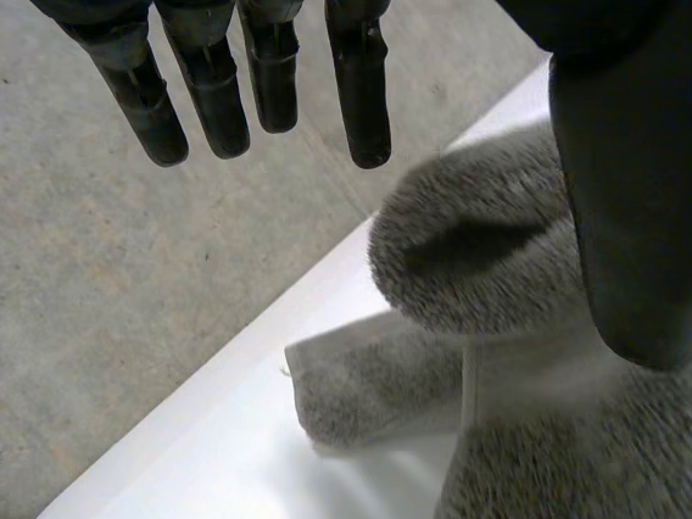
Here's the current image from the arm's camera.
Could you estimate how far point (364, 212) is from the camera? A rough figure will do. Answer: 0.68 meters from the camera.
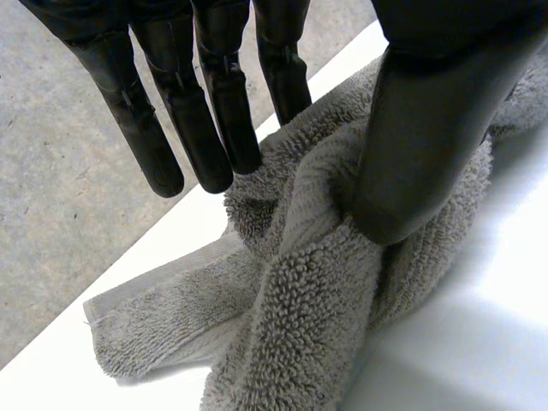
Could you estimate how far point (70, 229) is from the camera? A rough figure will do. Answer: 0.54 meters from the camera.
